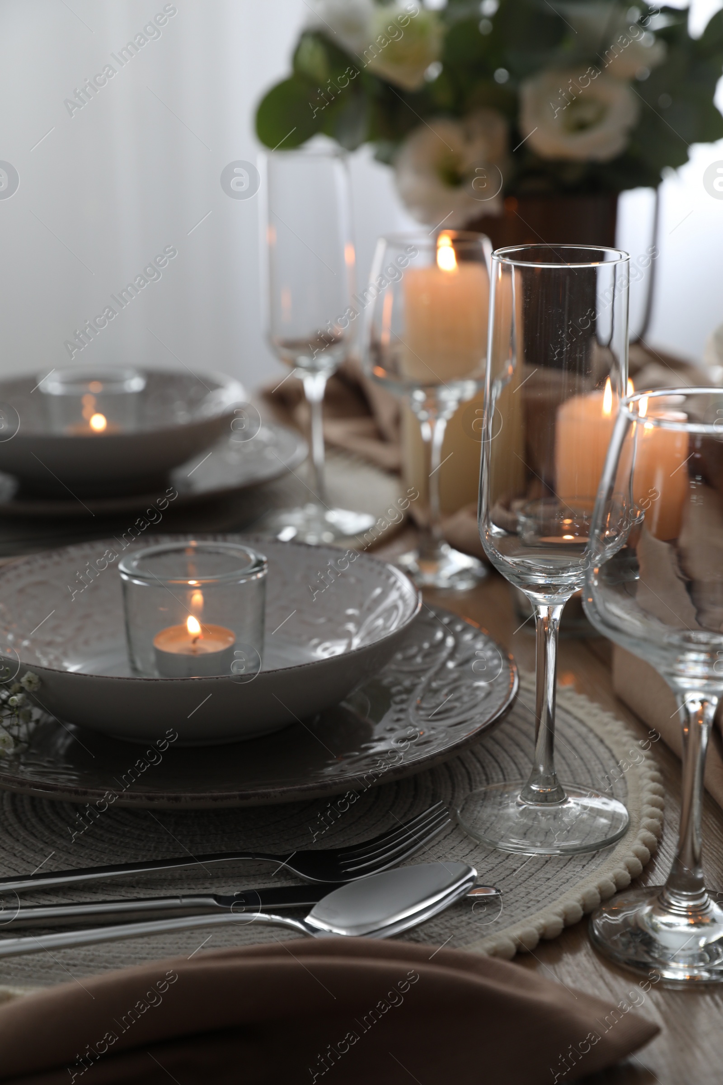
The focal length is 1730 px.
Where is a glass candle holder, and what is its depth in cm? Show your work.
Pixel: (194, 610)
Edge pixels: (123, 596), (262, 622)
Apparent size = √((262 − 123)² + (622 − 596)²) = 141 px
Real size ≈ 6.2 cm
Distance = focal length × real size / apparent size = 1730 × 6.2 / 141 = 76.1 cm
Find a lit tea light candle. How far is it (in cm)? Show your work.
Pixel: (193, 650)
Edge pixels: (154, 652), (233, 648)
Apparent size = √((233 − 154)² + (652 − 648)²) = 79 px
Real size ≈ 3.5 cm
Distance = focal length × real size / apparent size = 1730 × 3.5 / 79 = 76.6 cm
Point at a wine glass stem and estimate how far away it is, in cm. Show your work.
Pixel: (691, 809)
Edge pixels: (684, 910), (699, 693)
Apparent size = √((699 − 684)² + (910 − 693)²) = 218 px
Real size ≈ 7.8 cm
Distance = focal length × real size / apparent size = 1730 × 7.8 / 218 = 61.9 cm
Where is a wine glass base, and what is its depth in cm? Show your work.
Pixel: (541, 822)
Edge pixels: (457, 815), (628, 823)
Apparent size = √((628 − 457)² + (823 − 815)²) = 171 px
Real size ≈ 6.8 cm
Distance = focal length × real size / apparent size = 1730 × 6.8 / 171 = 68.8 cm
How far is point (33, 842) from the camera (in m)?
0.677
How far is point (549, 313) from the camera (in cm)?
65.8
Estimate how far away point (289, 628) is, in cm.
82.3
